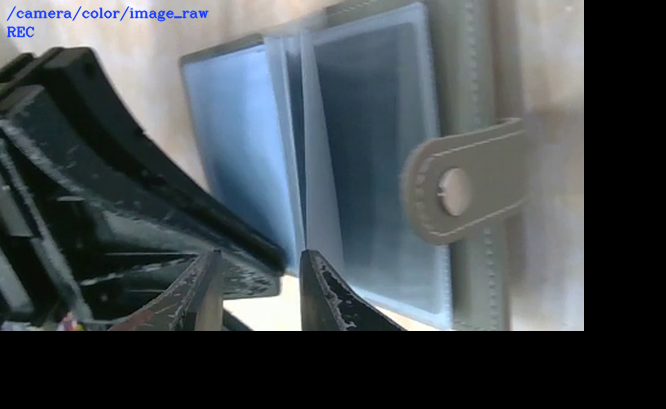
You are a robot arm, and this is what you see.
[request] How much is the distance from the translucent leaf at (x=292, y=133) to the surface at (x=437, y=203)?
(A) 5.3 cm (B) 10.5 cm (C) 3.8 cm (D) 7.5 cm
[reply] D
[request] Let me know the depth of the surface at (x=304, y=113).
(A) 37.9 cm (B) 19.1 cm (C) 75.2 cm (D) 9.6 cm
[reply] B
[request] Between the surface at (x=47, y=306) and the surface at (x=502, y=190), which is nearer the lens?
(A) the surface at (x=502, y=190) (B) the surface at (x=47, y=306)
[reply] A
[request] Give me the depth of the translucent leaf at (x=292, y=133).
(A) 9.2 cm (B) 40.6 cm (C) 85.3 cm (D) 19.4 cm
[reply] D
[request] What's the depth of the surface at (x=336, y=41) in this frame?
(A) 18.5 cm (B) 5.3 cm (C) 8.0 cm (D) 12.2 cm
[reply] A
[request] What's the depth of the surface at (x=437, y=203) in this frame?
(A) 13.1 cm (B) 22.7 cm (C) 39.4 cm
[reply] A
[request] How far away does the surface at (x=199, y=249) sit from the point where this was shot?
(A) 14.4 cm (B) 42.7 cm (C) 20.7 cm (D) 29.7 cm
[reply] C
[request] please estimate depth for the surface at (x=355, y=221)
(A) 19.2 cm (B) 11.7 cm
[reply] A
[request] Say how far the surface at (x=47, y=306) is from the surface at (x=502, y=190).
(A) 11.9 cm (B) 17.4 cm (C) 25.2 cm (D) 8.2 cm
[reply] B
